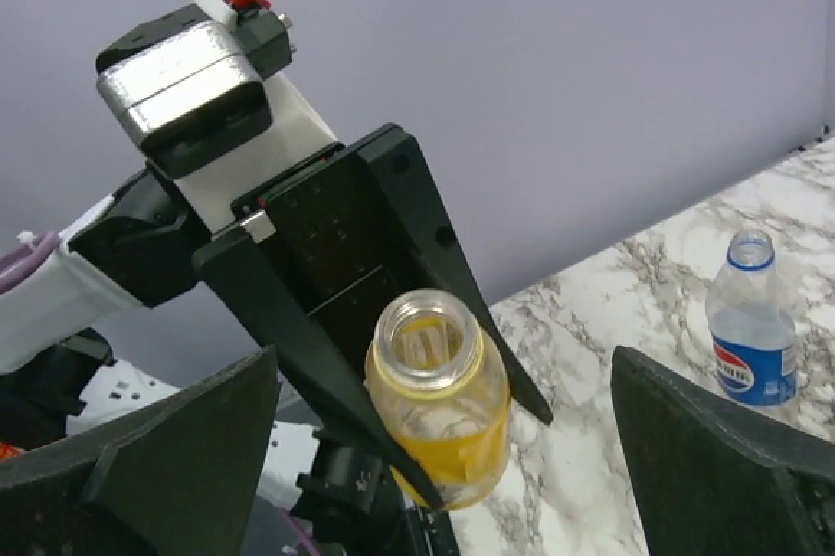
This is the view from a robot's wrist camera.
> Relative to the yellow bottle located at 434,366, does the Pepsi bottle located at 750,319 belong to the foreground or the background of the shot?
the background
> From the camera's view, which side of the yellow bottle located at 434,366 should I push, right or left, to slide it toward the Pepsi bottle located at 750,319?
left
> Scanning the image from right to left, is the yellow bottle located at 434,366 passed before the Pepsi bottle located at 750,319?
no
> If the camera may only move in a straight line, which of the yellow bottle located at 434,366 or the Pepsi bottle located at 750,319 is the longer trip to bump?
the Pepsi bottle
